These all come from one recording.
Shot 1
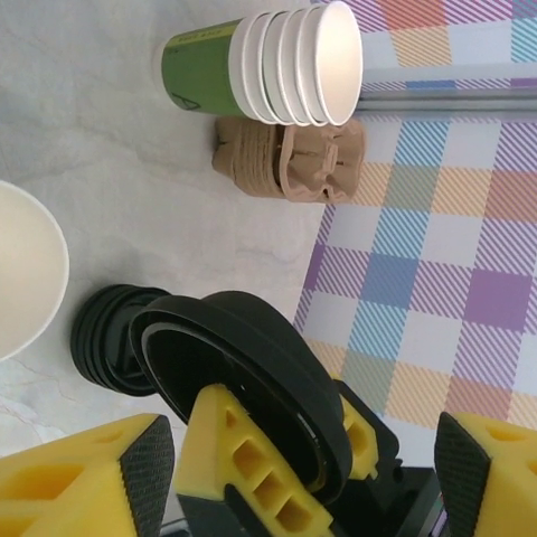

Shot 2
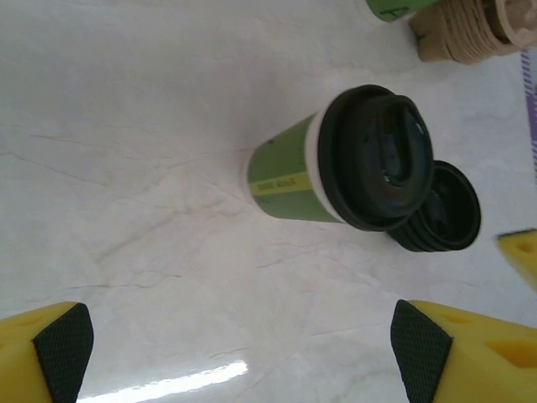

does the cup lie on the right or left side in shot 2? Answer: right
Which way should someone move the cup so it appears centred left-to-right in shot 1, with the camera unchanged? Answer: right
